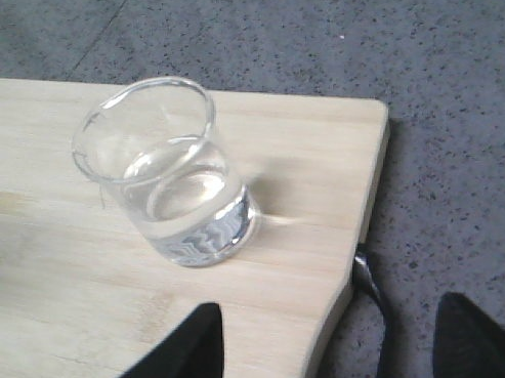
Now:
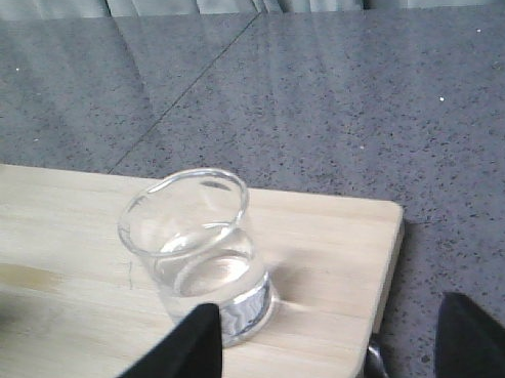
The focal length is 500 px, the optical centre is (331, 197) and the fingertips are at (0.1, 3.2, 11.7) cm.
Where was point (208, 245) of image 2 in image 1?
[176, 166]
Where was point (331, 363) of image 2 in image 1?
[317, 277]
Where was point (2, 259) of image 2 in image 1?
out of view
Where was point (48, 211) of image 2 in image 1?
[5, 127]
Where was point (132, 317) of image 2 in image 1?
[108, 238]
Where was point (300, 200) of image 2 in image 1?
[277, 102]
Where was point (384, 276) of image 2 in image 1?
[370, 183]
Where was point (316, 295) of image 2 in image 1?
[298, 207]
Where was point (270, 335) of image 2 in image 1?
[254, 251]
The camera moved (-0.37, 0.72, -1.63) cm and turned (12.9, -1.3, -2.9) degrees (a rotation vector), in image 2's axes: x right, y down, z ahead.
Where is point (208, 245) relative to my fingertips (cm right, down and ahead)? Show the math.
Match in image 1: (176, 166)
Lens distortion: small
With the camera's turn undone = (176, 166) rotated by (-12.9, 1.3, 2.9) degrees = (186, 272)
Parallax in y = 272 - 245 = 27 px
Pixels from centre = 272 - 197 = 75 px
Depth = (focal length × move down - pixels from centre × move ahead) / parallax = (500 × 0.72 - 75 × (-1.63)) / 27 = (360 - (-122.25)) / 27 = 482.25 / 27 = 17.9 cm
Right of the camera = (x - centre x) × depth / focal length = (208 - 331) × 17.9 / 500 = -4.4 cm
Down from the camera = (y - centre y) × depth / focal length = (245 - 197) × 17.9 / 500 = 1.7 cm
From the fingertips = (right, down, depth) - fingertips = (-4.4, 1.7, 17.9) - (0.1, 3.2, 11.7) = (-4.5, -1.5, 6.2) cm
Between the fingers? no
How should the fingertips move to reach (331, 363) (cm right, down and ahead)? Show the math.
Match in image 1: (317, 277)
Lens distortion: small
With the camera's turn undone = (317, 277) rotated by (-12.9, 1.3, 2.9) degrees = (321, 398)
Parallax in y = 398 - 363 = 35 px
Pixels from centre = 398 - 197 = 201 px
Depth = (focal length × move down - pixels from centre × move ahead) / parallax = (500 × 0.72 - 201 × (-1.63)) / 35 = (360 - (-327.63)) / 35 = 687.63 / 35 = 19.6 cm
Right of the camera = (x - centre x) × depth / focal length = (331 - 331) × 19.6 / 500 = 0.0 cm
Down from the camera = (y - centre y) × depth / focal length = (363 - 197) × 19.6 / 500 = 6.5 cm
From the fingertips = (right, down, depth) - fingertips = (0.0, 6.5, 19.6) - (0.1, 3.2, 11.7) = (-0.1, 3.3, 7.9) cm
Between the fingers? no
